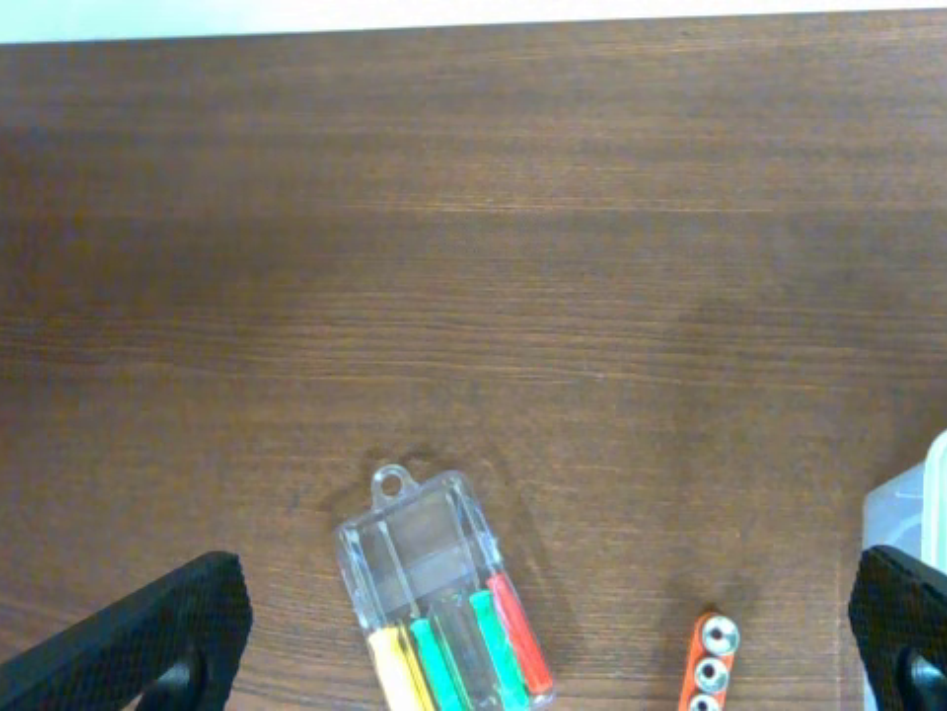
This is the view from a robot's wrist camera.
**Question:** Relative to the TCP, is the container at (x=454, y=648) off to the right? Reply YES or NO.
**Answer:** NO

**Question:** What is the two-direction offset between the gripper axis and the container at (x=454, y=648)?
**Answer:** left: 0.046 m, down: 0.180 m

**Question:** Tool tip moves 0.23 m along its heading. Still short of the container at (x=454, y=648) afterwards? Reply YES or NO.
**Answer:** NO

